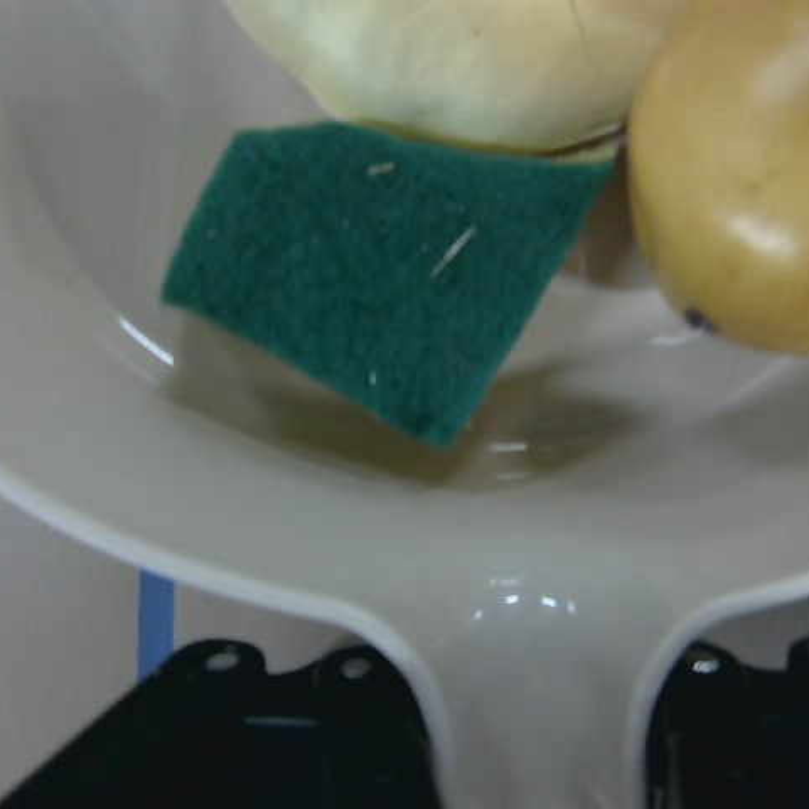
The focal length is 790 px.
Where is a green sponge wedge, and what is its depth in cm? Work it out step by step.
Position in the image: (388, 262)
Opposite edges: (230, 146), (532, 311)
Span in the image = sqrt((532 - 230)**2 + (311 - 146)**2) = 344 px
True span ~ 6.5 cm
Depth = focal length * true span / span in the image = 790 * 6.5 / 344 = 14.9 cm
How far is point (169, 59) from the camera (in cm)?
16.5
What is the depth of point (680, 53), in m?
0.13
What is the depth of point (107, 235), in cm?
16.8
